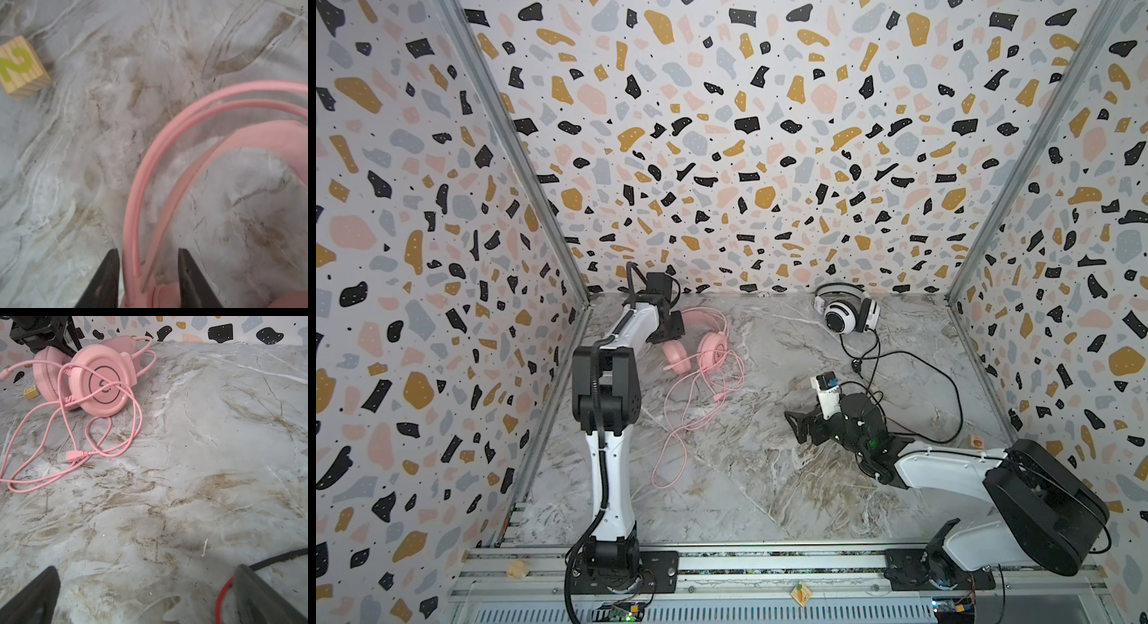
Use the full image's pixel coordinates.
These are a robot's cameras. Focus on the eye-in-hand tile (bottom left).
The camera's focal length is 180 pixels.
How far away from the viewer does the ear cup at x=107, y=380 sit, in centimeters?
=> Roughly 28.1 cm.
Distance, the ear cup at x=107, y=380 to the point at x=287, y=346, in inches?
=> Roughly 13.4 in.
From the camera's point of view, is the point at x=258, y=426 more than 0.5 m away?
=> No.
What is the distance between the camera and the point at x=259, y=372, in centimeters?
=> Roughly 32.2 cm.
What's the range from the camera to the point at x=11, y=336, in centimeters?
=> Roughly 27.9 cm.
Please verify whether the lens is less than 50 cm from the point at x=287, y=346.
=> Yes.
